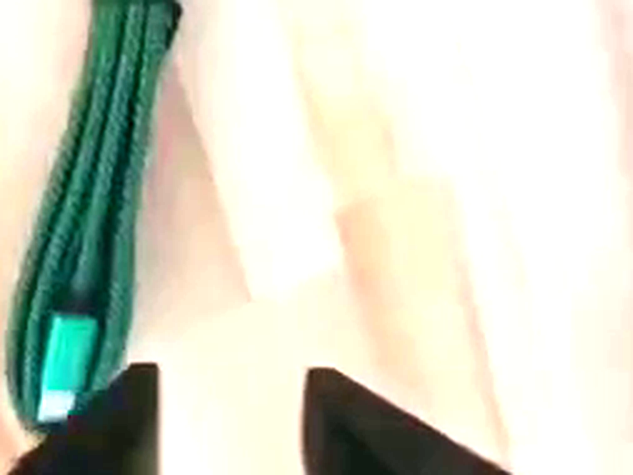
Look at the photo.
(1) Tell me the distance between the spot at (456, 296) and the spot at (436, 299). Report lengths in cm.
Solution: 0.4 cm
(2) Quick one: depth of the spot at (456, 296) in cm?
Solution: 18.7 cm
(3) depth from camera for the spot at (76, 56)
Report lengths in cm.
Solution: 16.0 cm
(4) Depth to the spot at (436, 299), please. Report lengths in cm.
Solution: 18.6 cm
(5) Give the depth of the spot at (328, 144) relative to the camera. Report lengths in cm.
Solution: 17.3 cm
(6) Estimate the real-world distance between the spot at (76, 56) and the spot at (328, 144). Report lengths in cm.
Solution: 5.5 cm
